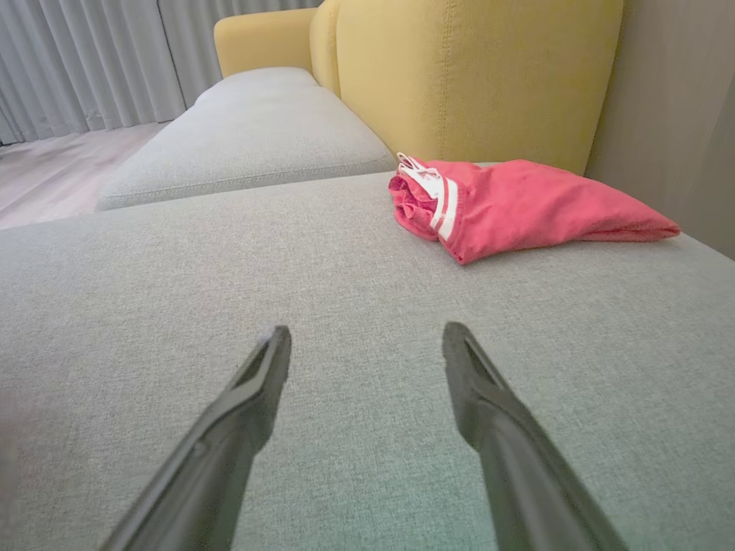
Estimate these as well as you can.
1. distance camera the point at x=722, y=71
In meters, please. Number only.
0.478
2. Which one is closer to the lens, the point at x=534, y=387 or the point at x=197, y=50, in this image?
point at x=534, y=387
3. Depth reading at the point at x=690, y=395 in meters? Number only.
0.186
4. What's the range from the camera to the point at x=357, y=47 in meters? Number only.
1.080
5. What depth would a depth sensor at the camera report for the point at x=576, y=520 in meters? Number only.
0.052
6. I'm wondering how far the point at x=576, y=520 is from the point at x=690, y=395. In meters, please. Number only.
0.191
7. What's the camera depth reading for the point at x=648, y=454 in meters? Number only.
0.164
